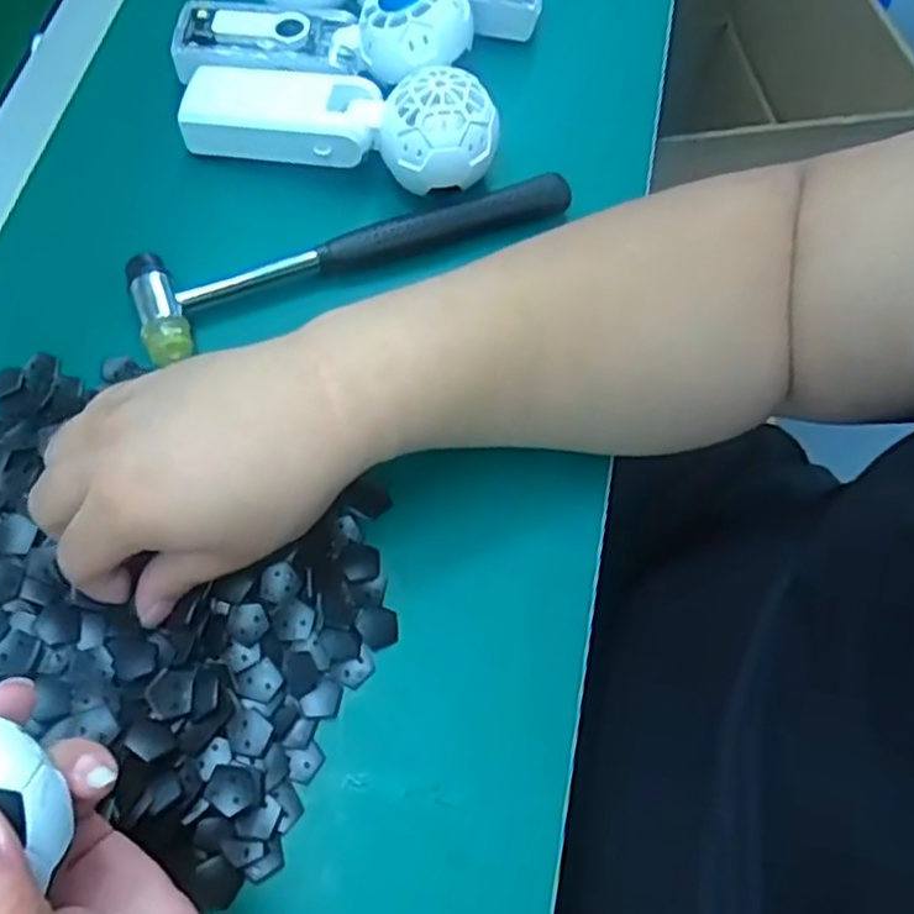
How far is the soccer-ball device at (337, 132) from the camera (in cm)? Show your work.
Opposite edges: (179, 128), (498, 128)
Physical span ≈ 17.3 cm
Span in pixels = 498 - 179 = 319 px
Focal length ≈ 790 px
Depth = focal length · physical span / span in pixels = 790 · 17.3 / 319 = 42.8 cm
